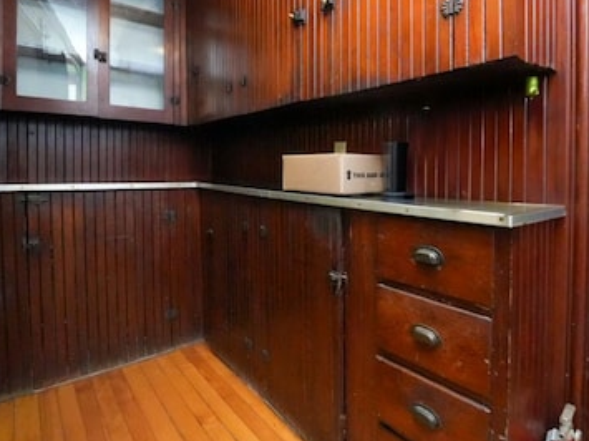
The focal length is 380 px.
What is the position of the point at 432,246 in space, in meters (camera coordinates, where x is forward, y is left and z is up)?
(1.03, -0.40, -0.07)

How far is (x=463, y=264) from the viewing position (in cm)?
96

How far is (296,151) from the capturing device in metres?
2.11

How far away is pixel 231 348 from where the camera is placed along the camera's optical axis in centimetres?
238

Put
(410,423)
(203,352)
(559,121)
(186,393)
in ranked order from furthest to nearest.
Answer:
(203,352), (186,393), (410,423), (559,121)

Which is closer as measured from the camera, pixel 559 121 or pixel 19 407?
pixel 559 121

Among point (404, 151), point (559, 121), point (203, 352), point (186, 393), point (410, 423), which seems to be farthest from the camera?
point (203, 352)

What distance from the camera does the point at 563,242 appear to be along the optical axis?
102cm

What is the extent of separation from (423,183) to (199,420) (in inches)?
58.9

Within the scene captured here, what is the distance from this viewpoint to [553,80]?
99 centimetres

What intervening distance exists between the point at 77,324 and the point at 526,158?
2.54m

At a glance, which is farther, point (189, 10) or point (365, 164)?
point (189, 10)

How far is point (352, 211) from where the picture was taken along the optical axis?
130 cm

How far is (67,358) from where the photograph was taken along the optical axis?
2502 mm

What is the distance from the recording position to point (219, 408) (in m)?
2.04

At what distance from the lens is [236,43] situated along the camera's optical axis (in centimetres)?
204

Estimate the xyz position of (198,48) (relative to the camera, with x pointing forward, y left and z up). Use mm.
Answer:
(2472, 597, 1137)

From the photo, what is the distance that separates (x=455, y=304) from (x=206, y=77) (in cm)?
201

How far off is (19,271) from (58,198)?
16.6 inches

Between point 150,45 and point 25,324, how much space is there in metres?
1.76

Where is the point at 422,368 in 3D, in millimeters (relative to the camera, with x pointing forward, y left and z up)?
(1121, -387, -425)

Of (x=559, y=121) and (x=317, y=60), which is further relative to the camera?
(x=317, y=60)

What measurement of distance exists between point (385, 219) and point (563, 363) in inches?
27.2
